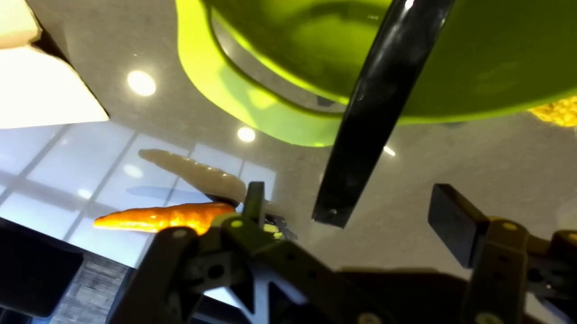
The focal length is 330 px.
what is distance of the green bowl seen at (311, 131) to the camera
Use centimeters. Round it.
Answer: 16 centimeters
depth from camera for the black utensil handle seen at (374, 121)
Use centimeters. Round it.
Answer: 12 centimeters
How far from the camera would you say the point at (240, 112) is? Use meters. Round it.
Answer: 0.16 meters
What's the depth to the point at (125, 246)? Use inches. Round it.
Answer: 19 inches
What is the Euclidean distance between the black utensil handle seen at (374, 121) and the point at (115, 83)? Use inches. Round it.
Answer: 9 inches
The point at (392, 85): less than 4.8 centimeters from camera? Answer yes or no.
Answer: no
